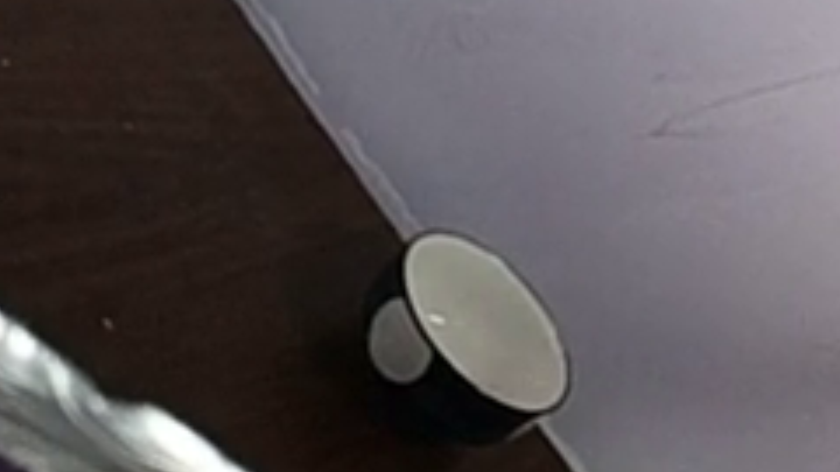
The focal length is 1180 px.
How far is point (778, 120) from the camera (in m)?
0.674
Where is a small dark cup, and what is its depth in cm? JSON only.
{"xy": [463, 344], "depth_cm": 56.8}
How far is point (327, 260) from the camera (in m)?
0.640
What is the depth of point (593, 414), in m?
0.734
